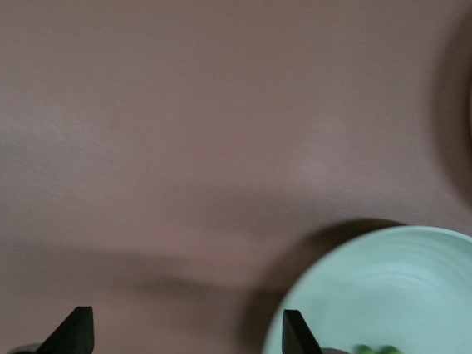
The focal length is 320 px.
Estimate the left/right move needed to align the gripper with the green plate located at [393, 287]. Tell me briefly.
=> 14.5 cm to the right to line up with the green plate located at [393, 287].
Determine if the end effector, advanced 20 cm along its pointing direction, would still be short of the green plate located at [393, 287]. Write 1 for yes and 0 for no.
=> 0
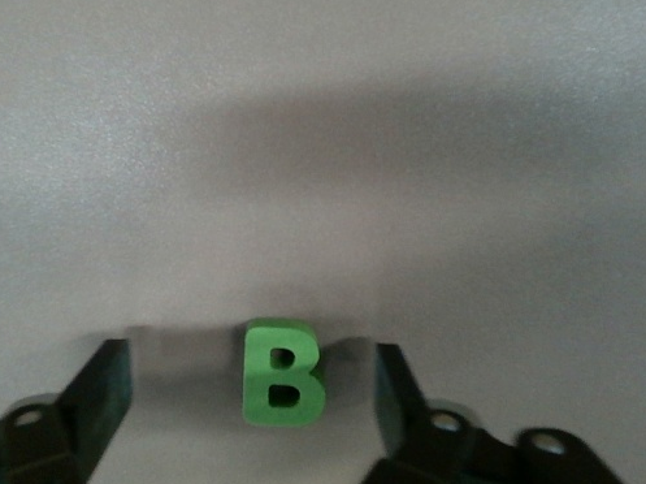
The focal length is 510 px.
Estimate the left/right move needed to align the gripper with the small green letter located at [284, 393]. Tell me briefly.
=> 1.0 cm to the right to line up with the small green letter located at [284, 393].
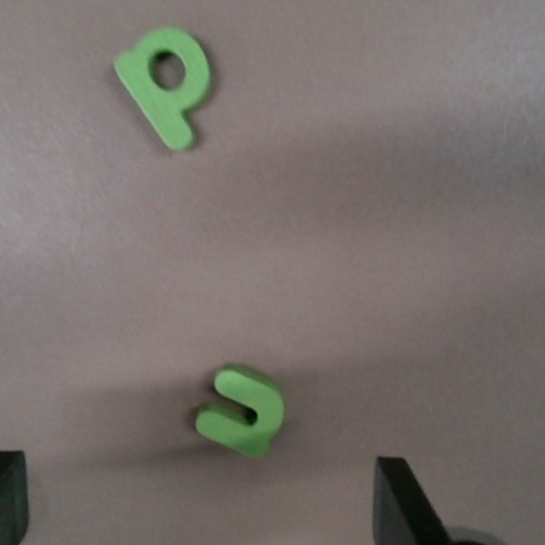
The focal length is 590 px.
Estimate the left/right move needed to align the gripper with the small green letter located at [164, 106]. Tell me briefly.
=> 1.1 cm to the left to line up with the small green letter located at [164, 106].
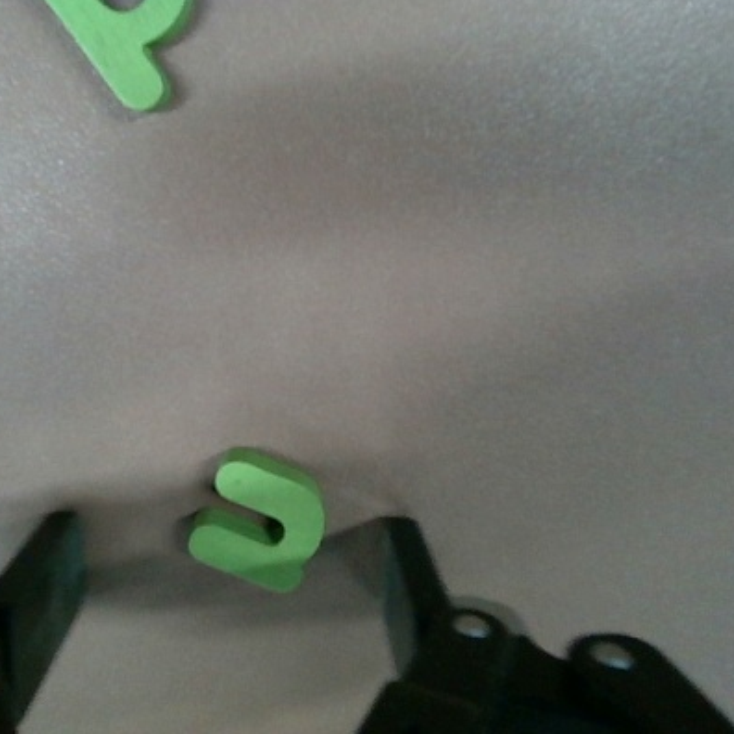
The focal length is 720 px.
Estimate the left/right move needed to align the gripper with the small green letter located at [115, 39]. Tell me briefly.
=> 1.8 cm to the left to line up with the small green letter located at [115, 39].
